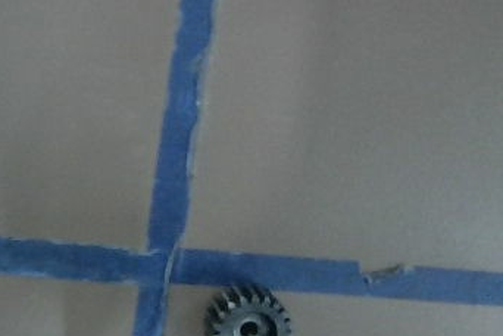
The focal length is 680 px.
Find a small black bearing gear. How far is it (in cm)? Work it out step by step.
Position in the image: (247, 330)
Edges: (205, 327), (290, 327)
Size in the image = 290 - 205 = 85 px
True size ~ 2.3 cm
Distance from the camera = focal length * true size / size in the image = 680 * 2.3 / 85 = 18.4 cm
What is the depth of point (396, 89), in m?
0.180
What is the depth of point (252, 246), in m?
0.183
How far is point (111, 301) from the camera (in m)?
0.180
